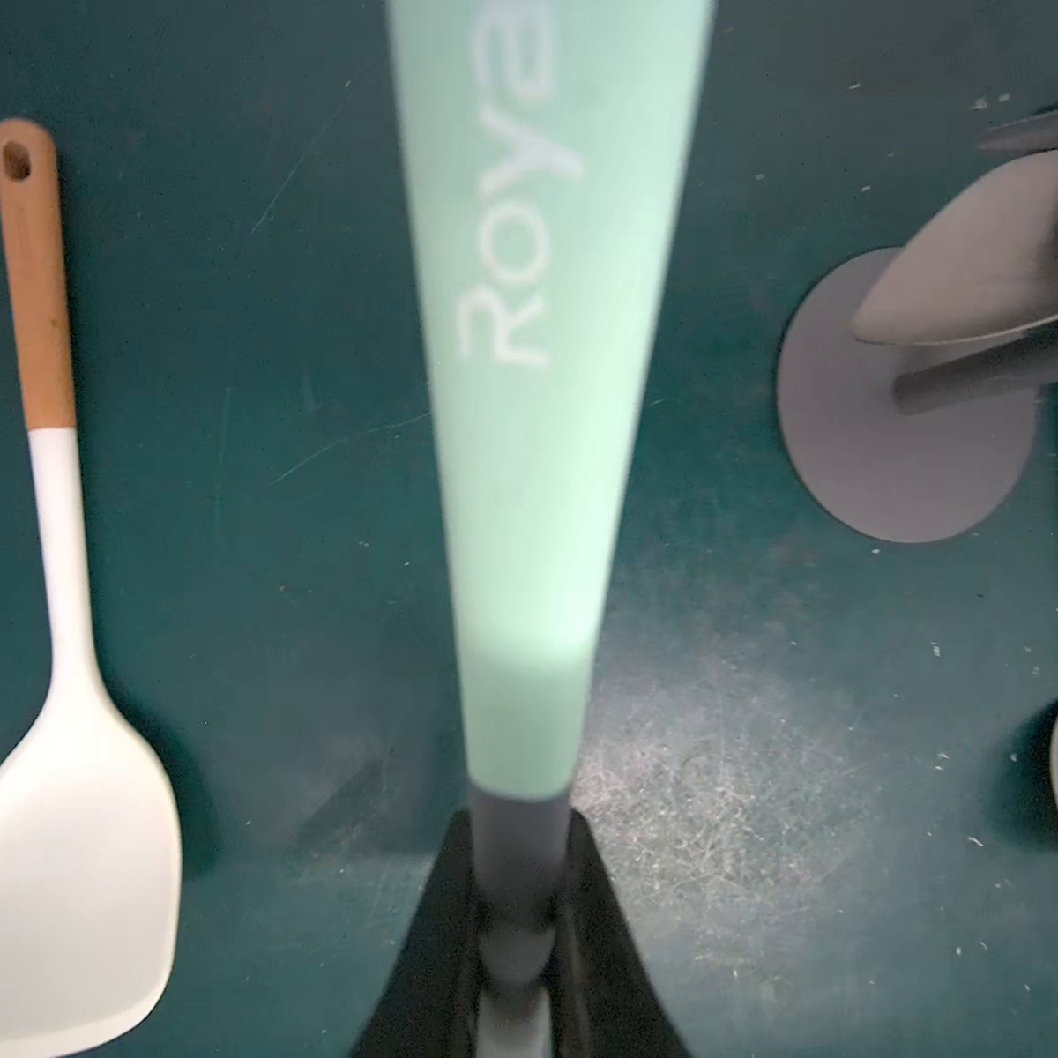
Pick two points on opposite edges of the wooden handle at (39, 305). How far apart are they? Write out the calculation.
Actual span ≈ 12.3 cm
Edges: (20, 119), (53, 427)
Span in pixels = √((53 − 20)² + (427 − 119)²) = 310 px
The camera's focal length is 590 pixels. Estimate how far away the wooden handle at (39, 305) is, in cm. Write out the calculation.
Depth = focal length × actual span / span in pixels = 590 × 12.3 / 310 = 23.4 cm
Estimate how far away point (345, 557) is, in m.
0.273
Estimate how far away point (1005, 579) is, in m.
0.302
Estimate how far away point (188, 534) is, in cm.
26.7
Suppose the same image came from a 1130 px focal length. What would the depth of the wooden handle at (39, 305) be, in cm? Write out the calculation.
Depth = focal length × actual span / span in pixels = 1130 × 12.3 / 310 = 44.8 cm
